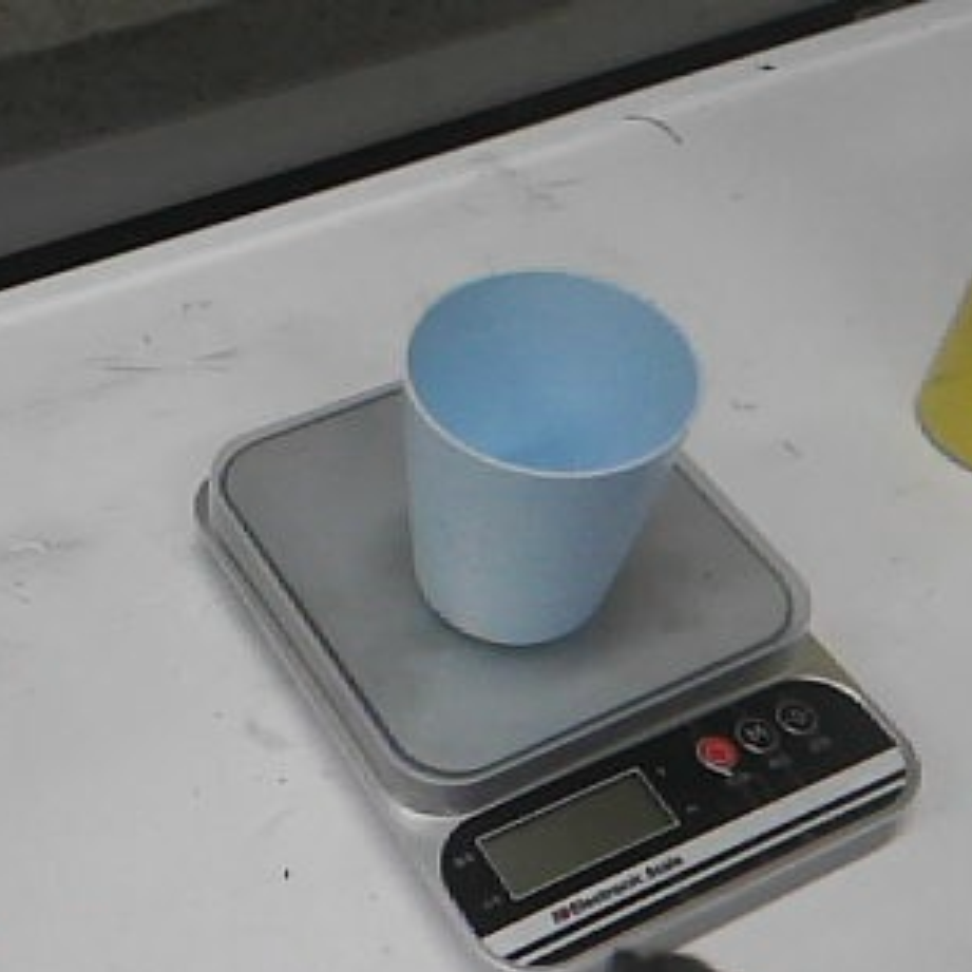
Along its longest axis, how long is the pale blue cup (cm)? Roughly 9.8 cm.
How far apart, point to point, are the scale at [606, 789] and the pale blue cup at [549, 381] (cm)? 11.5 cm or so.
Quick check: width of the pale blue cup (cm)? It's about 6.7 cm across.
